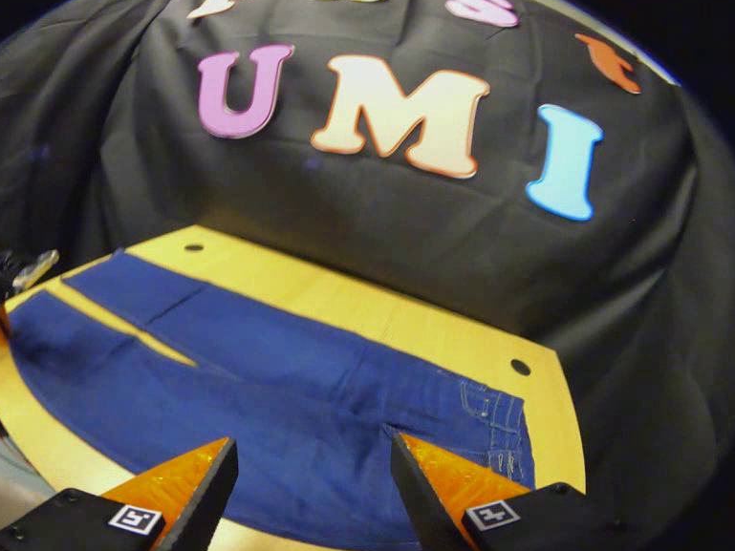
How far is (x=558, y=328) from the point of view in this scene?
0.68 metres

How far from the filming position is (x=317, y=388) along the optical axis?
394 millimetres

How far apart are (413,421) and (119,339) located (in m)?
0.47

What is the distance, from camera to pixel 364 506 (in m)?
0.24

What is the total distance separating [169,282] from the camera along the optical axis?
54.8cm

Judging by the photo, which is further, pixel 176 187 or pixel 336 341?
pixel 176 187

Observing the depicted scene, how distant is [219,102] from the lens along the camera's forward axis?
1.834ft

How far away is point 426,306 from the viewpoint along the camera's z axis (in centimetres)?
74.1

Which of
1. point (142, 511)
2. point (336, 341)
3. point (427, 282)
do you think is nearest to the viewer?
point (142, 511)

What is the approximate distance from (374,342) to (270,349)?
0.19 m

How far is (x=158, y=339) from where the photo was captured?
0.39 metres

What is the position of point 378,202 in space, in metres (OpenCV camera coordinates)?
(0.026, -0.175, 0.636)

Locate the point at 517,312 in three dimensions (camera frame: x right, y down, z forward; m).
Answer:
(0.372, 0.091, 0.685)

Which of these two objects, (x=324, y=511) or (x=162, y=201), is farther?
(x=162, y=201)

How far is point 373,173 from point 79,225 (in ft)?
3.44

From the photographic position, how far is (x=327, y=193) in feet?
2.13

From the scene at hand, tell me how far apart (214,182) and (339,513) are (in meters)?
0.82

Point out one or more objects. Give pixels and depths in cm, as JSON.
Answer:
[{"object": "jeans", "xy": [296, 415], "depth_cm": 33.6}]
